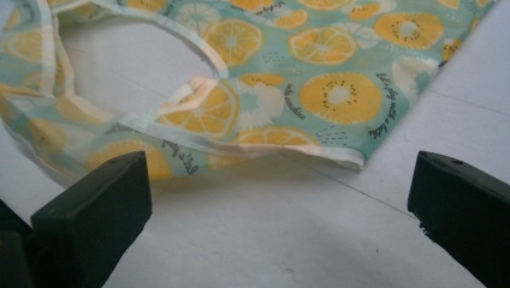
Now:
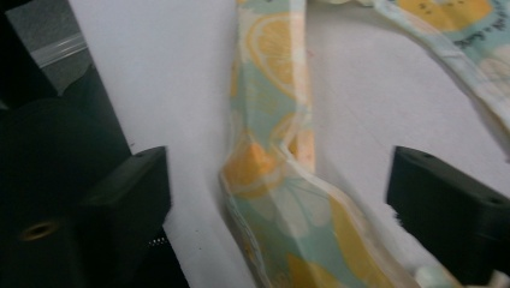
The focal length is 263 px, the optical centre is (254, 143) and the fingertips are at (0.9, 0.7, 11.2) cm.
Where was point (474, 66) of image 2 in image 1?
[174, 22]
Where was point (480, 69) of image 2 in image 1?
[177, 21]
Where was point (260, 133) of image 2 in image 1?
[7, 80]
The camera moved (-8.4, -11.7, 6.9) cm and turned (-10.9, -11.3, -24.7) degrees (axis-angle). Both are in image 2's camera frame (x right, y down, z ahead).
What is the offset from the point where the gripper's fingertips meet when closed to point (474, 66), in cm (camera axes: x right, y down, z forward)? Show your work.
Match in image 1: (174, 22)
Lens distortion: small
With the camera's turn undone = (174, 22) rotated by (10.9, 11.3, 24.7) degrees = (295, -55)
Shift in x = 295 - 474 = -179 px
Pixels from centre = 295 - 254 = 41 px
Depth = (focal length × move right - pixels from centre × move ahead) / shift = (263 × (-8.4) - 41 × 6.9) / (-179) = (-2209.2 - 282.9) / (-179) = -2492.1 / (-179) = 13.9 cm
Right of the camera ≈ 11.8 cm
Down from the camera ≈ -4.1 cm
From the fingertips = (right, down, depth) - fingertips = (11.8, -4.1, 13.9) - (0.9, 0.7, 11.2) = (10.9, -4.8, 2.7) cm
Between the fingers? no
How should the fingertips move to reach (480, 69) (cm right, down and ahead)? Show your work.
Match in image 1: (177, 21)
Lens distortion: small
With the camera's turn undone = (177, 21) rotated by (10.9, 11.3, 24.7) degrees = (298, -55)
Shift in x = 298 - 480 = -182 px
Pixels from centre = 298 - 254 = 44 px
Depth = (focal length × move right - pixels from centre × move ahead) / shift = (263 × (-8.4) - 44 × 6.9) / (-182) = (-2209.2 - 303.6) / (-182) = -2512.8 / (-182) = 13.8 cm
Right of the camera ≈ 12.0 cm
Down from the camera ≈ -4.0 cm
From the fingertips = (right, down, depth) - fingertips = (12.0, -4.0, 13.8) - (0.9, 0.7, 11.2) = (11.1, -4.7, 2.6) cm
Between the fingers? no
